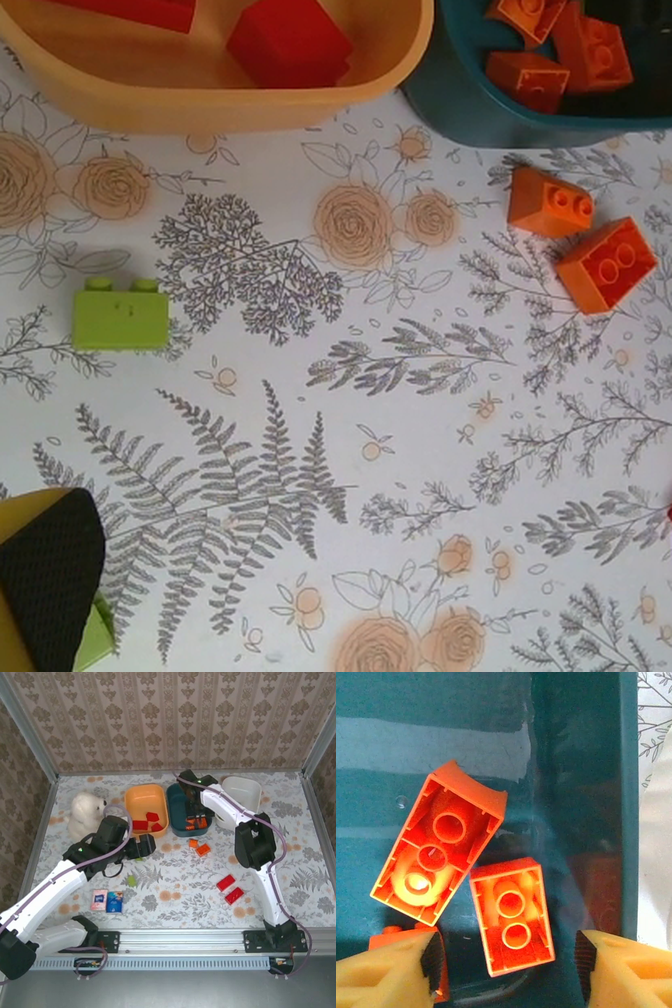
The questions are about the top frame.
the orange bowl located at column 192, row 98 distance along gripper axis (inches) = 5.6
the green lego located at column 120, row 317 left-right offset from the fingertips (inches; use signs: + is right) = -3.6
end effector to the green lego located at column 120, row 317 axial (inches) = 4.8
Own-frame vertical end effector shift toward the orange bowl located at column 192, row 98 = up
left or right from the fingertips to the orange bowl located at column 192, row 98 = left
